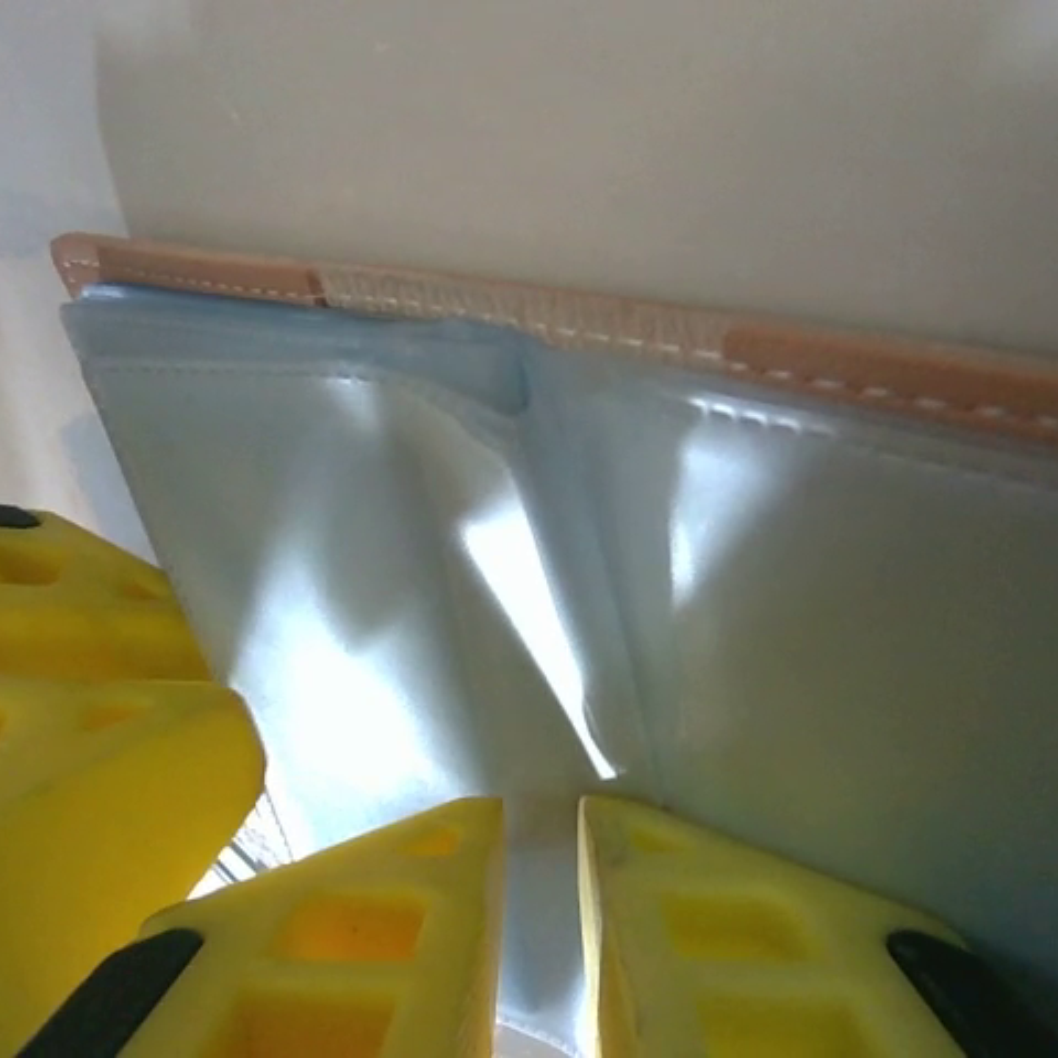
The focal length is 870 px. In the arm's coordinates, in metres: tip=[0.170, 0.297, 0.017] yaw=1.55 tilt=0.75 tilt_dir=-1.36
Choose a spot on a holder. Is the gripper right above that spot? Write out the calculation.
Holder: at (891, 620)
Spot straight below the gripper: (545, 838)
Error right in the picture ≈ 0.025 m
Error up in the picture ≈ 0.045 m
Picture right, in the arm's axes = (cos(yaw), sin(yaw)) = (cos(1.55), sin(1.55)) = (0.021, 1.000)
Picture up, in the arm's axes = (-sin(yaw), cos(yaw)) = (-1.000, 0.021)
Move = error right × picture right + error up × picture up = 0.025 × (0.021, 1.000) + 0.045 × (-1.000, 0.021) = (-0.044, 0.026) m
Goal = tip + move = (0.170, 0.297) + (-0.044, 0.026) = (0.126, 0.323) m
Distance to move = √((-0.044)² + 0.026²) = 0.051 m
Lined up (within 0.02 m)? 0.051 ≥ 0.02, so no
